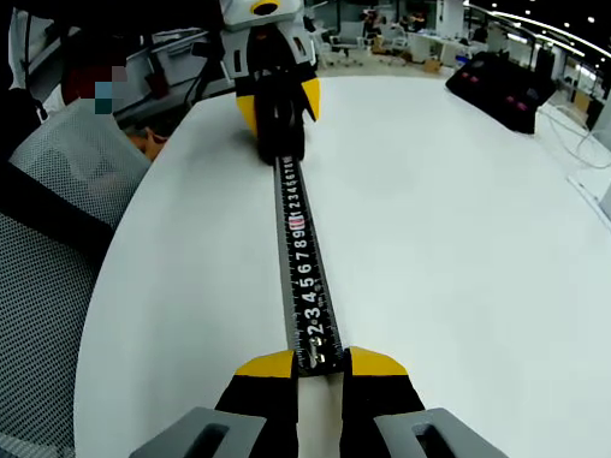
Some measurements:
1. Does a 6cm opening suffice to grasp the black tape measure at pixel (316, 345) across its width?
Yes.
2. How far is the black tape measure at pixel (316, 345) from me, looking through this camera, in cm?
11.7
